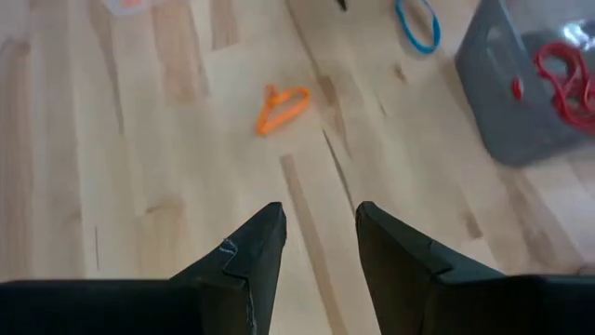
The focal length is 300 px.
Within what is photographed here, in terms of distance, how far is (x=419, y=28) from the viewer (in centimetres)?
28.9

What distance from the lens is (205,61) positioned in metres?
0.297

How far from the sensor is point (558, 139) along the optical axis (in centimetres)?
17.9

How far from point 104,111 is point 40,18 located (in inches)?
6.19

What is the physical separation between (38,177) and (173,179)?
0.422ft

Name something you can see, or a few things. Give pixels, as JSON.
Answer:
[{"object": "orange rubber band", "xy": [282, 106]}]

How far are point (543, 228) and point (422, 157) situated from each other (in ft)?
0.331

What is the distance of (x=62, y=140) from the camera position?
0.929ft

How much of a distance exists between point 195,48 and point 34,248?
22.8 centimetres

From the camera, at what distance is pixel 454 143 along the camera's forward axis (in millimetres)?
252

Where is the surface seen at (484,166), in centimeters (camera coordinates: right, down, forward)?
(15.3, 0.1, 24.4)

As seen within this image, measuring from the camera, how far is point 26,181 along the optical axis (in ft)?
0.894

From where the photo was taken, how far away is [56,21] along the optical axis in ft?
1.087

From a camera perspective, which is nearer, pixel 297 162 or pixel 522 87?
pixel 522 87

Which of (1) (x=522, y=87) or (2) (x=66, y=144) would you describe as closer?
(1) (x=522, y=87)

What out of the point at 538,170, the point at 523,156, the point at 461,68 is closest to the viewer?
the point at 523,156

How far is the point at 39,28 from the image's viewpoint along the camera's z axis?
0.330 meters

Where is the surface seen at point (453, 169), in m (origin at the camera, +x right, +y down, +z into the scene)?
(0.127, 0.004, 0.245)
